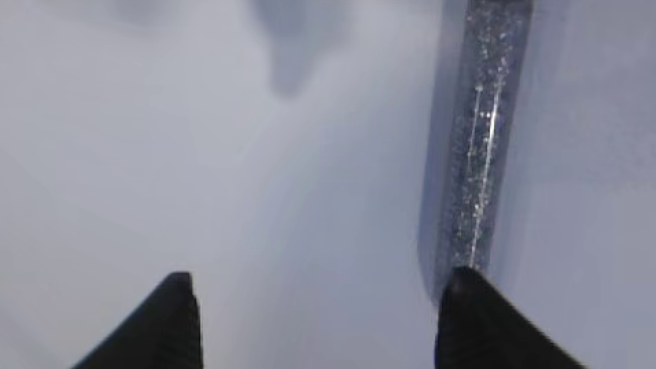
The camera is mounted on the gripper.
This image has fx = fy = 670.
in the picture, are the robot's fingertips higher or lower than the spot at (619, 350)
Higher.
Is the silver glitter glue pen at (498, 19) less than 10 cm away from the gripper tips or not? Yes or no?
Yes.
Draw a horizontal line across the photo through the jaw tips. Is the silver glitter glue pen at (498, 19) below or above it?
Above.
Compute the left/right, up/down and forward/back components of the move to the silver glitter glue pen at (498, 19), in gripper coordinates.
4.1 cm right; 3.8 cm up; 4.4 cm forward.
